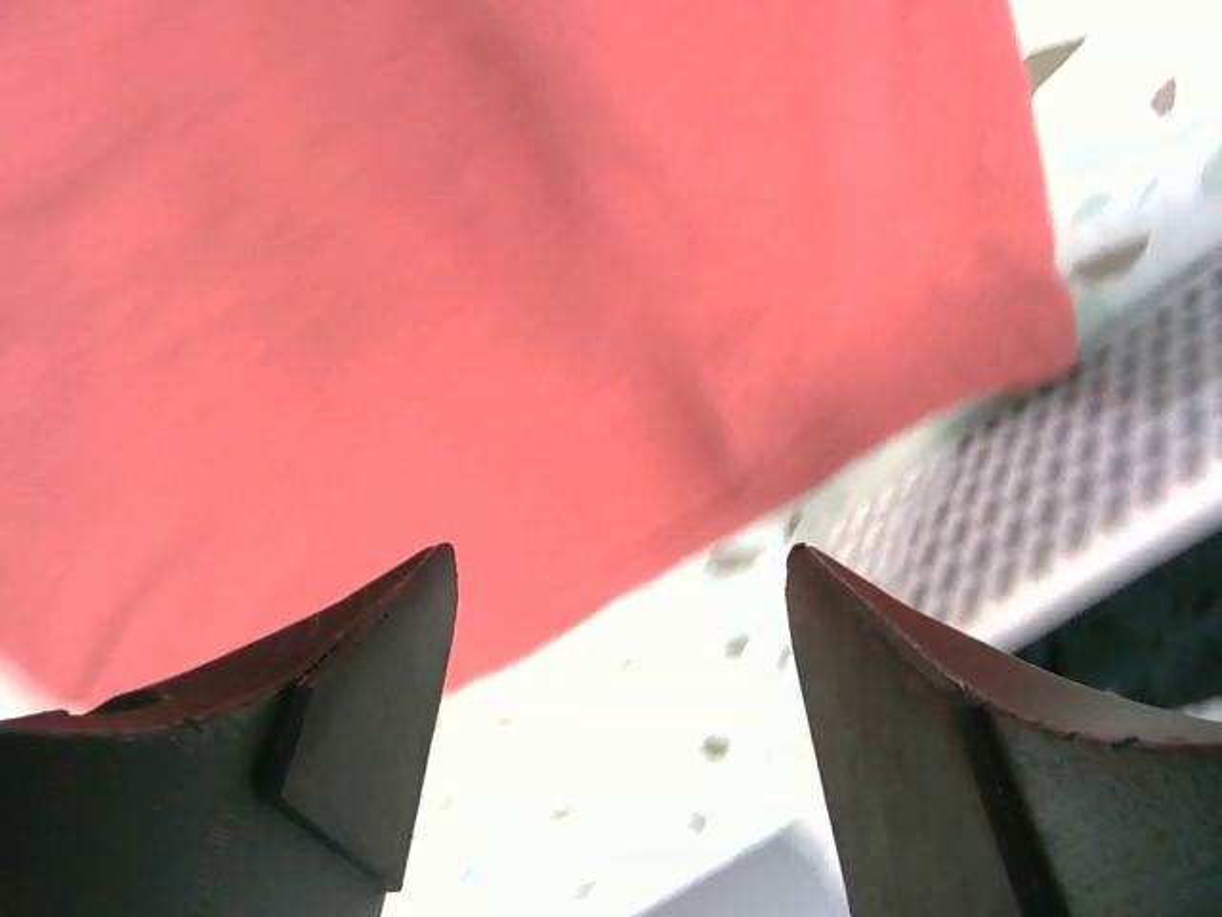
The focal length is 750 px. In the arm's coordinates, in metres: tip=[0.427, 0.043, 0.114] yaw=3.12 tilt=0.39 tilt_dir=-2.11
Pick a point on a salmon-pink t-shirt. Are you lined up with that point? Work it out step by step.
Salmon-pink t-shirt: pixel (541, 285)
Where the gripper would land: (556, 359)
Offset right in the picture: about -0.004 m
Offset up in the picture: about 0.024 m
Picture right, in the arm's axes = (cos(yaw), sin(yaw)) = (cos(3.12), sin(3.12)) = (-1.000, 0.022)
Picture up, in the arm's axes = (-sin(yaw), cos(yaw)) = (-0.022, -1.000)
Move = offset right * picture right + offset up * picture up = -0.004 * (-1.000, 0.022) + 0.024 * (-0.022, -1.000) = (0.003, -0.024) m
Target = tip + move = (0.427, 0.043) + (0.003, -0.024) = (0.430, 0.019) m
Distance to move = sqrt(0.003^2 + (-0.024)^2) = 0.024 m
Lined up (within 0.02 m)? 0.024 >= 0.02, so no
